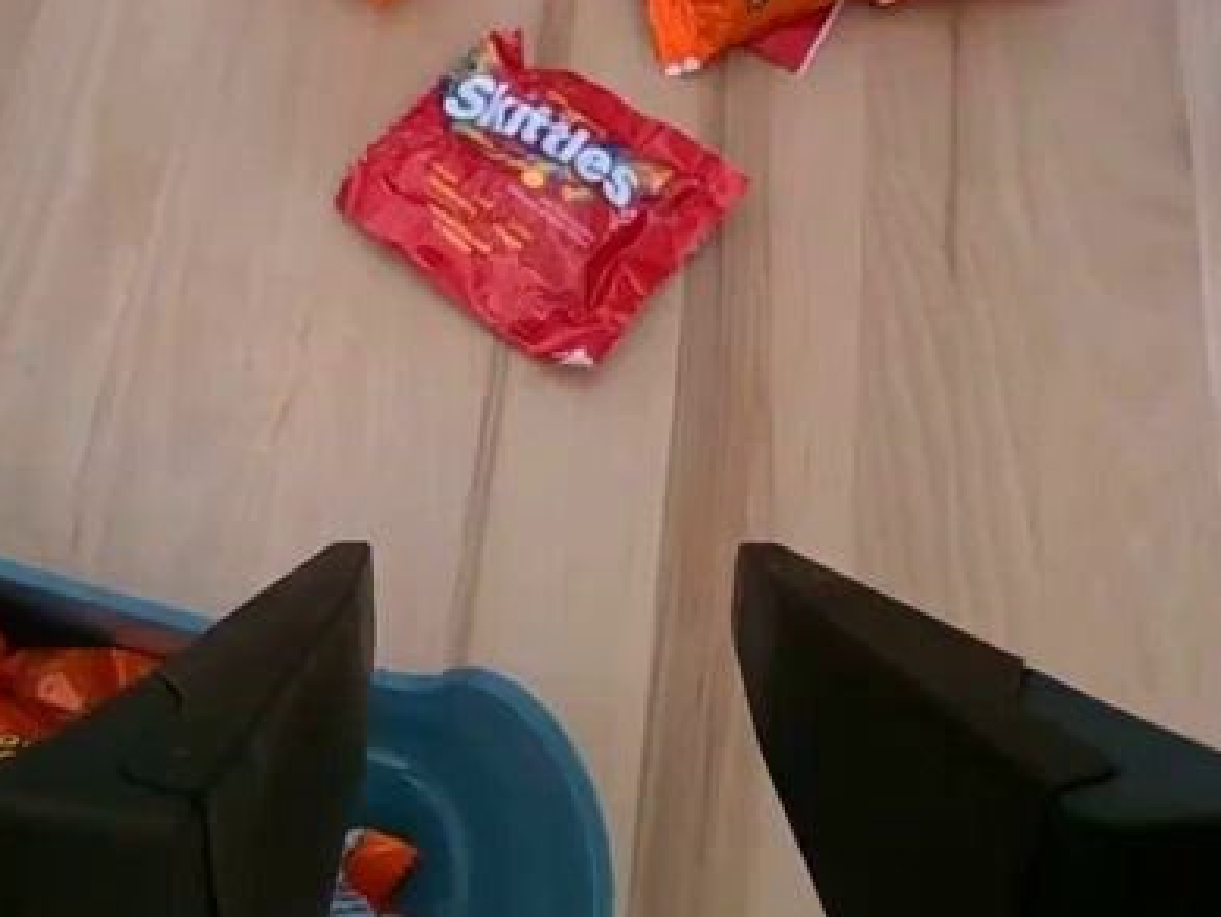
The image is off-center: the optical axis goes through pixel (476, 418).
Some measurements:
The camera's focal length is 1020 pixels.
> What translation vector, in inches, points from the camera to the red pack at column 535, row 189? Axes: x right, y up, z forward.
(0.6, 2.3, 10.3)
